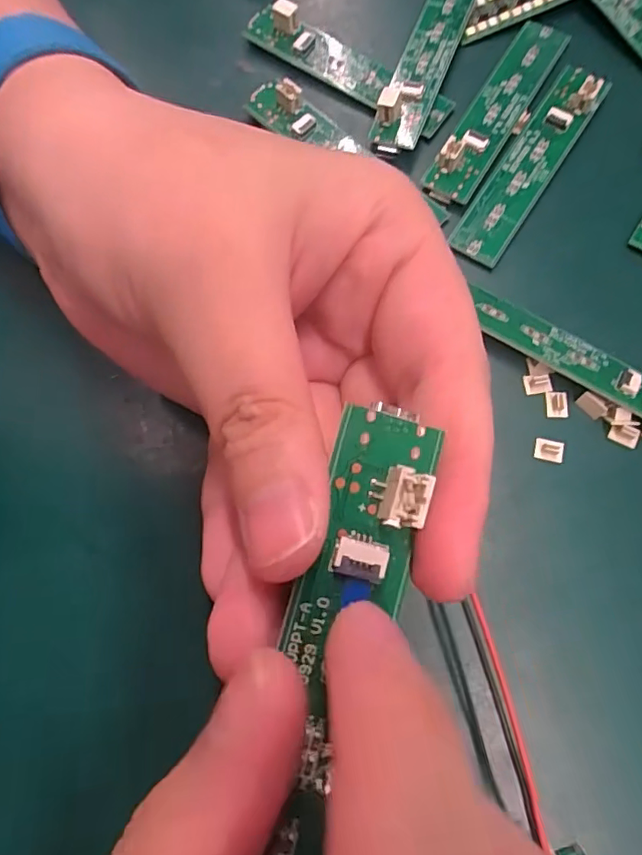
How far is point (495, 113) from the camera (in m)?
0.185
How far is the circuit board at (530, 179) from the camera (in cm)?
18.2
